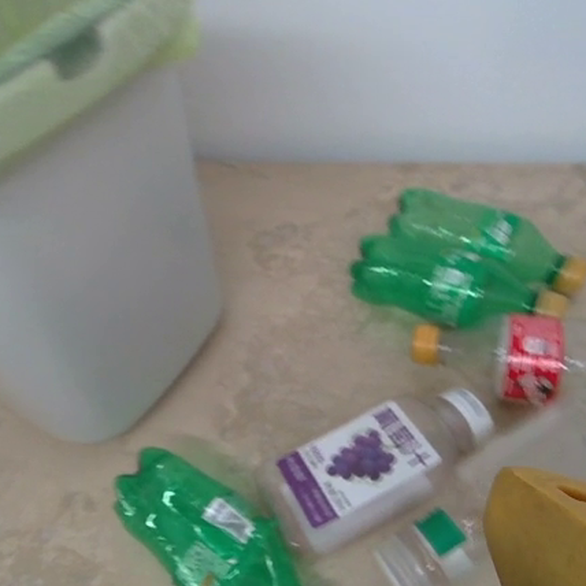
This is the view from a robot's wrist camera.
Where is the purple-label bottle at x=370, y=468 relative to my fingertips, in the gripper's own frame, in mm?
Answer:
Move the gripper 96 mm right, 179 mm down and 190 mm forward.
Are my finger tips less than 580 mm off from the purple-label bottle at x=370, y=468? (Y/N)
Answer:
Y
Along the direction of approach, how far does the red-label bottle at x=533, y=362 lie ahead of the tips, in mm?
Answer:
Still 230 mm.
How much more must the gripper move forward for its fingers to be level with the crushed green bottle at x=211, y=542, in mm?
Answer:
162 mm or so.
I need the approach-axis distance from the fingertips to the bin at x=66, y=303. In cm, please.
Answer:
22.0 cm.
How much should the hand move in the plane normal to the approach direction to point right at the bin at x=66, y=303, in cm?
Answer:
The in-plane displacement from the gripper axis to the bin at x=66, y=303 amounts to 9.3 cm left and 7.7 cm down.
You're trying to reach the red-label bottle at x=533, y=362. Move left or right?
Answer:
Easy: right.
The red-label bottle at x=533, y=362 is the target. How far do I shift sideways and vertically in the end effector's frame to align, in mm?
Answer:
The in-plane displacement from the gripper axis to the red-label bottle at x=533, y=362 amounts to 206 mm right and 124 mm down.
